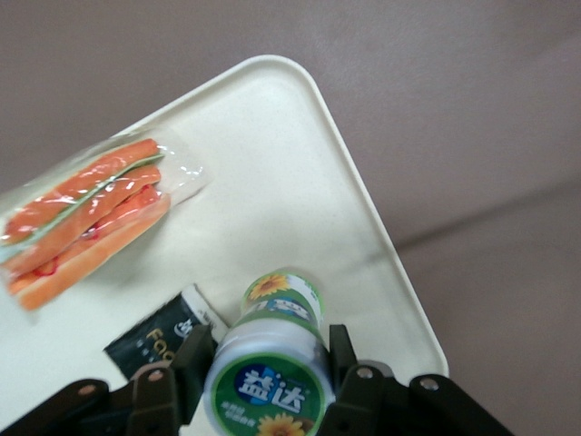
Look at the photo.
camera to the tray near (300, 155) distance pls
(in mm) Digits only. 235
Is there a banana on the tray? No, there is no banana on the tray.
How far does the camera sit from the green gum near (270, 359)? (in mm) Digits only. 134
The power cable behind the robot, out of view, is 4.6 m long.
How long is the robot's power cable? The power cable is 4.6 m long.
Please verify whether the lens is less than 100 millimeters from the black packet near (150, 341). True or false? False.
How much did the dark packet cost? Can't tell from the photo.
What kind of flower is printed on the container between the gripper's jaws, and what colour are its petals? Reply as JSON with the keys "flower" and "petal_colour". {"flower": "daisy-like", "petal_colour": "yellow"}
